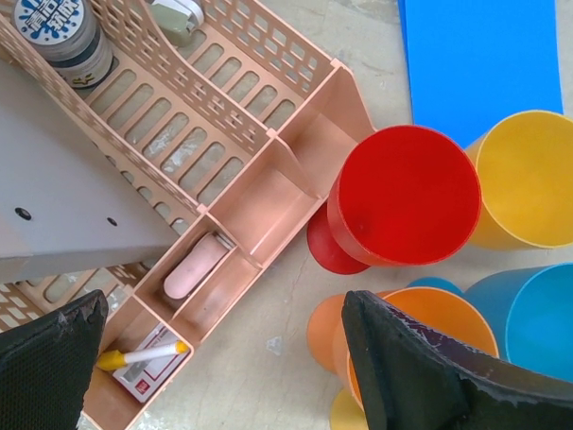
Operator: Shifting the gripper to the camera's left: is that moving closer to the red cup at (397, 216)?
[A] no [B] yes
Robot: [A]
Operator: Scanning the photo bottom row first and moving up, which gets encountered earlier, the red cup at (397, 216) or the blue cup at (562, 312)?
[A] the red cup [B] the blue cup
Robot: [B]
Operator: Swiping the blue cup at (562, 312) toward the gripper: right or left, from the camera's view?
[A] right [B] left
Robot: [B]
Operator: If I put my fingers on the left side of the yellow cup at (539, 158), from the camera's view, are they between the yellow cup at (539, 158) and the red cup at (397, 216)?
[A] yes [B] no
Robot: [A]
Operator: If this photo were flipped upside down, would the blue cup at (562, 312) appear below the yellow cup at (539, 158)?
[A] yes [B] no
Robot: [B]
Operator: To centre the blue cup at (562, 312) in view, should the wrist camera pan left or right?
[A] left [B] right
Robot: [B]
